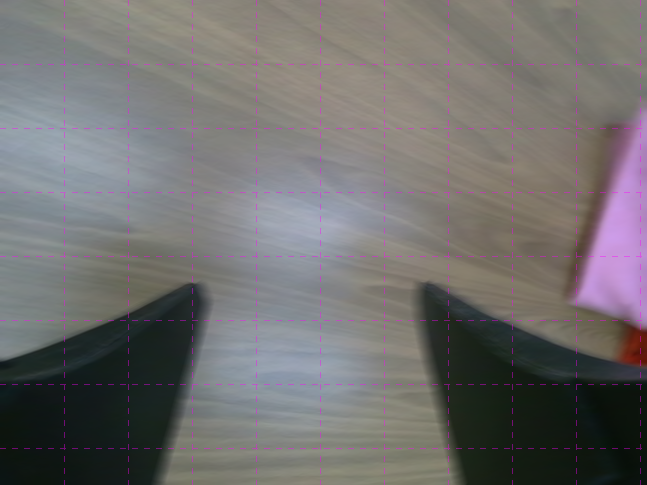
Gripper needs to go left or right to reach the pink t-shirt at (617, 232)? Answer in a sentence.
To reach the pink t-shirt at (617, 232), the hand has to go right.
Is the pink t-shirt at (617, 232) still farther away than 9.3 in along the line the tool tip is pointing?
No
